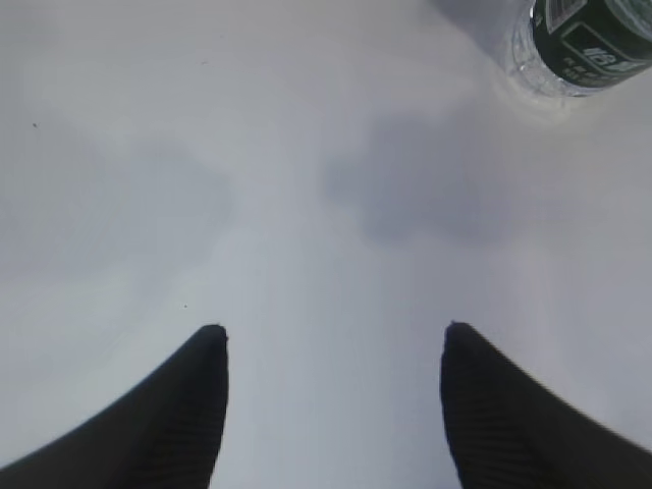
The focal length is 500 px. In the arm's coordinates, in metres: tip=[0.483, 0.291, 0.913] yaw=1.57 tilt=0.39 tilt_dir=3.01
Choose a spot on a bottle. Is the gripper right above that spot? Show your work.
Bottle: pixel (576, 48)
Where the gripper would land: (316, 294)
Offset right in the picture ≈ 0.107 m
Offset up in the picture ≈ 0.110 m
Picture right, in the arm's axes = (cos(yaw), sin(yaw)) = (cos(1.57), sin(1.57)) = (0.001, 1.000)
Picture up, in the arm's axes = (-sin(yaw), cos(yaw)) = (-1.000, 0.001)
Move = offset right × picture right + offset up × picture up = 0.107 × (0.001, 1.000) + 0.110 × (-1.000, 0.001) = (-0.110, 0.107) m
Target = tip + move = (0.483, 0.291) + (-0.110, 0.107) = (0.373, 0.398) m
Length of the move = √((-0.110)² + 0.107²) = 0.153 m
Lined up (within 0.02 m)? 0.153 ≥ 0.02, so no
